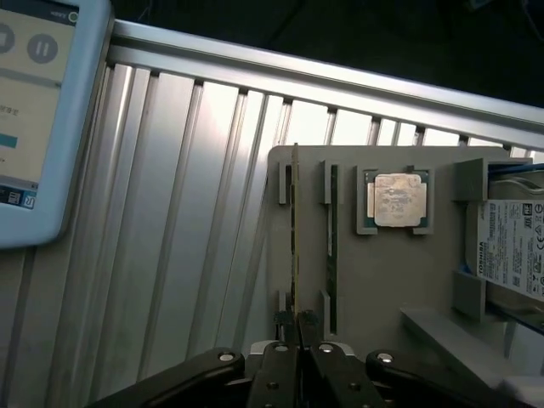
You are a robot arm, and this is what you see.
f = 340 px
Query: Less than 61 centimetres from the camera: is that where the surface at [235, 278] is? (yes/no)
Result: yes
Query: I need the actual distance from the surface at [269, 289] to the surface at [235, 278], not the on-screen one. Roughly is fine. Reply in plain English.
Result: Estimated: 3 centimetres.
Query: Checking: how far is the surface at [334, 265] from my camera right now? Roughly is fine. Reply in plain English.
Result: I'd say 27 centimetres.
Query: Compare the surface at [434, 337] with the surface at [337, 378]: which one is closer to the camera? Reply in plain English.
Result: Pretty sure it's the surface at [337, 378].
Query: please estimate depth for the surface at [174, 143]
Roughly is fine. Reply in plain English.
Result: Depth: 29 centimetres.
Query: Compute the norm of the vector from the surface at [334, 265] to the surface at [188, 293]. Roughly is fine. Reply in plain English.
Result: It's about 13 centimetres.
